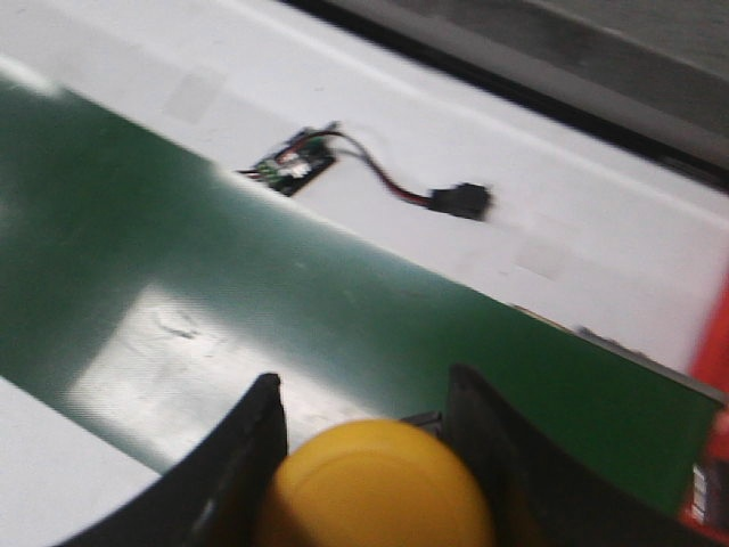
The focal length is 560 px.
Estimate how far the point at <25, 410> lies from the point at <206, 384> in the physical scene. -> 6.0 in.
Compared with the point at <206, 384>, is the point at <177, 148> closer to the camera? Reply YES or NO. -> NO.
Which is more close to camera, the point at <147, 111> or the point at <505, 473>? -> The point at <505, 473>.
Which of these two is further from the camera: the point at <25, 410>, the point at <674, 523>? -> The point at <25, 410>.
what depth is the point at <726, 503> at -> 11.0 in.
